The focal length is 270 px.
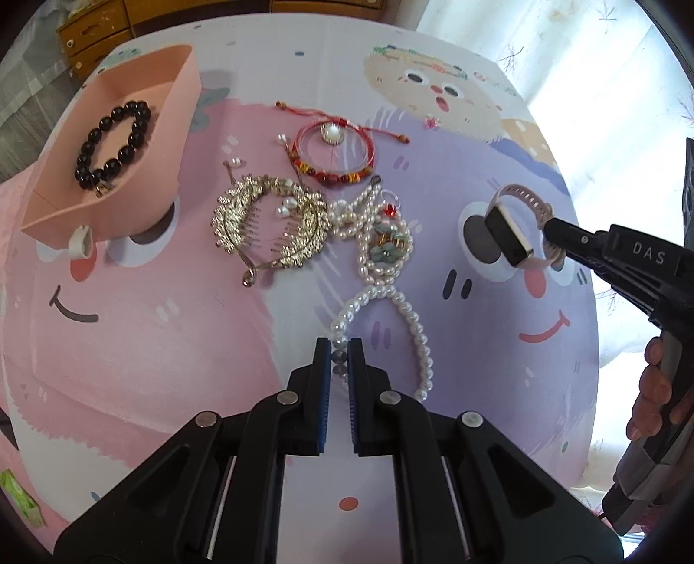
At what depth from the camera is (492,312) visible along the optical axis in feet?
0.567

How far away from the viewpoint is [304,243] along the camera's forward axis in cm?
15.6

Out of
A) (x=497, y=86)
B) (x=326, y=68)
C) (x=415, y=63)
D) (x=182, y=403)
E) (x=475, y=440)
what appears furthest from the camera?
(x=497, y=86)

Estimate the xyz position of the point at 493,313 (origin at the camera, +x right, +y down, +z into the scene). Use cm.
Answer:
(11.3, 3.1, 17.3)

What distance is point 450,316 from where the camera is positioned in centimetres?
16.6

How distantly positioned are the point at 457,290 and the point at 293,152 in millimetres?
148

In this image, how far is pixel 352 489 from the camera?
127mm

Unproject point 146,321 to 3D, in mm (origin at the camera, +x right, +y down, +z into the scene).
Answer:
(-121, 31, 132)

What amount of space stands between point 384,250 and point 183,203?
137 mm

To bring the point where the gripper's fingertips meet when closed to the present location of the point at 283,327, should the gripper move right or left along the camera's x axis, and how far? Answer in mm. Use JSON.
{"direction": "left", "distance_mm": 32}

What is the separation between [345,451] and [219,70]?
1.126ft

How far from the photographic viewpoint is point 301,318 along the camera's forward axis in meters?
0.150

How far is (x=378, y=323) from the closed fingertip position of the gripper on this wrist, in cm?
3.5

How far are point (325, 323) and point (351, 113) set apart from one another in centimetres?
17.1

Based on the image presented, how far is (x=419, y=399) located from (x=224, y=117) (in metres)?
0.253

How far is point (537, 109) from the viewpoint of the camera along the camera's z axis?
263mm

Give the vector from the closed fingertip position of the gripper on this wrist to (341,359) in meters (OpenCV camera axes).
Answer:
(0.001, 0.010, 0.000)

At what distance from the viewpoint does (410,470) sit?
46mm

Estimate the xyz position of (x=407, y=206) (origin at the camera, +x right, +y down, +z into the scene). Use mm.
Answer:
(47, -46, 181)

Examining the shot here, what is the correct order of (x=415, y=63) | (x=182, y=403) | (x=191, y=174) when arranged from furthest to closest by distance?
1. (x=415, y=63)
2. (x=191, y=174)
3. (x=182, y=403)

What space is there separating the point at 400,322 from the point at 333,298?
0.145 feet

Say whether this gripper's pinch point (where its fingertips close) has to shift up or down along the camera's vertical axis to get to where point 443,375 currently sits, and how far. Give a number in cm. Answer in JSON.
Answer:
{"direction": "down", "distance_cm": 3.3}

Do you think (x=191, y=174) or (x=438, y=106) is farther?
(x=438, y=106)

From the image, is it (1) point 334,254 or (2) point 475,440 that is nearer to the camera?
(2) point 475,440

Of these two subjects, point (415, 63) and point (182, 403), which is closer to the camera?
point (182, 403)

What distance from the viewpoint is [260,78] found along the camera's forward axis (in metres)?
0.195

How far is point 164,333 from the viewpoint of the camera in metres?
0.133
